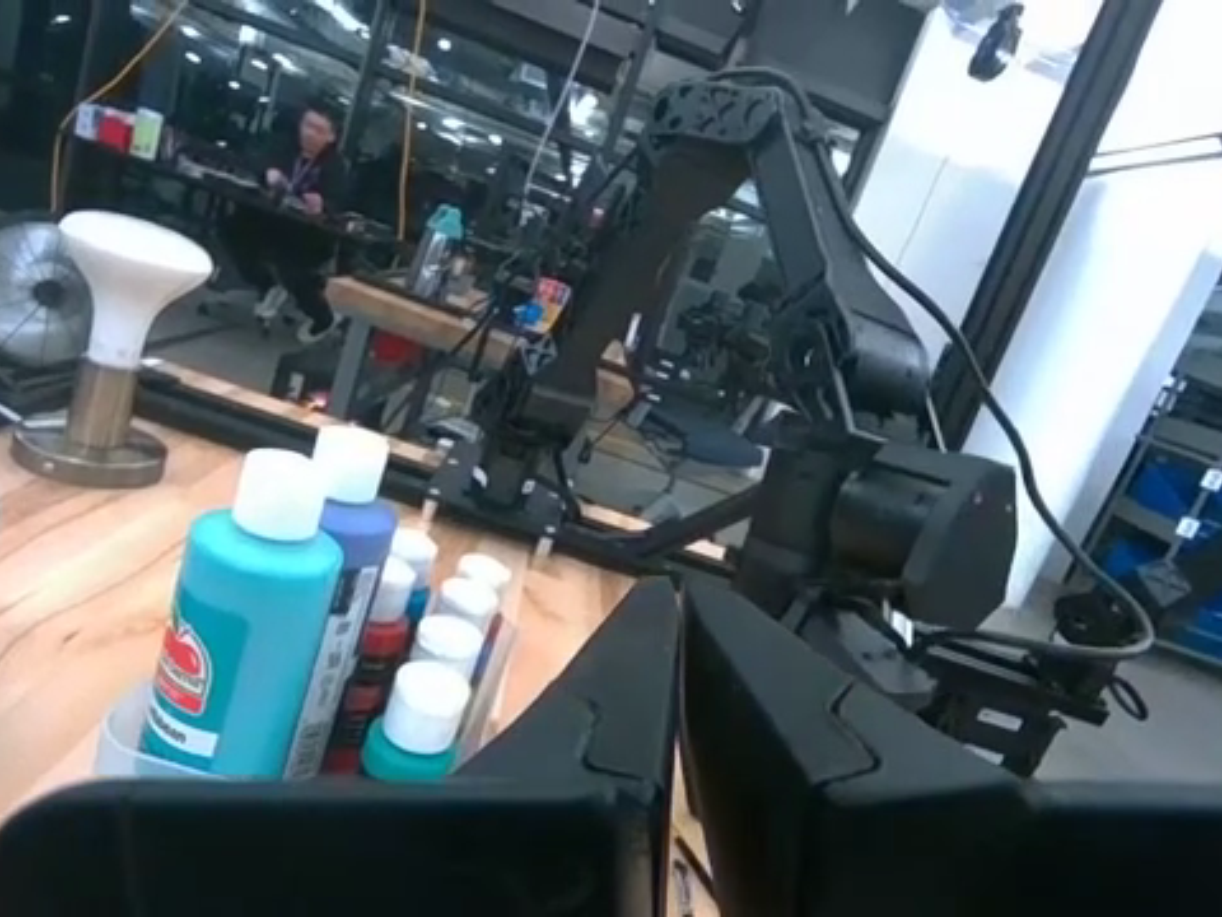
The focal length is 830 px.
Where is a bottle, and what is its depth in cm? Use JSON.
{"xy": [260, 569], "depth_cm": 26.0}
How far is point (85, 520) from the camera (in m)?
0.521
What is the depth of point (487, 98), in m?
3.716
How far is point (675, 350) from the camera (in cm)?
258.5
